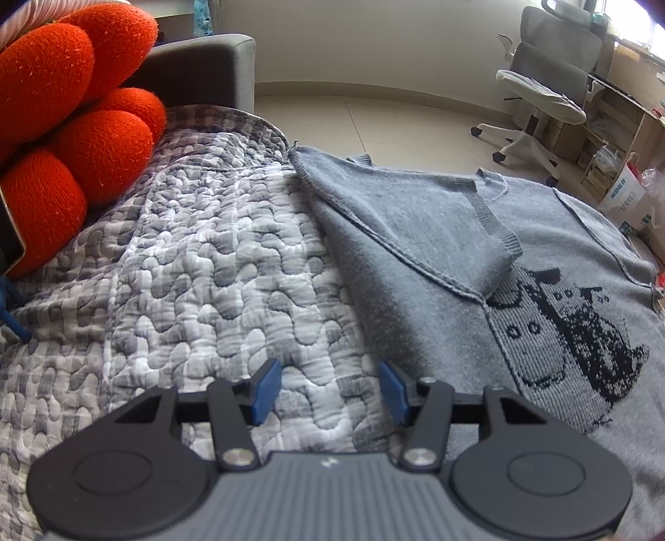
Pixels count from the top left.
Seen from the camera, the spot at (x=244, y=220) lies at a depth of 23.1 cm.
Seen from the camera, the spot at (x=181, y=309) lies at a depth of 18.3 cm.
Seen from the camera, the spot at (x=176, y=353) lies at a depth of 16.7 cm.
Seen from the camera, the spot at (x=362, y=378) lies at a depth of 16.9 cm.
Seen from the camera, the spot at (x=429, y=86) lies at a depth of 163.6 cm.
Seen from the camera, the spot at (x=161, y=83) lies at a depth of 34.8 cm.
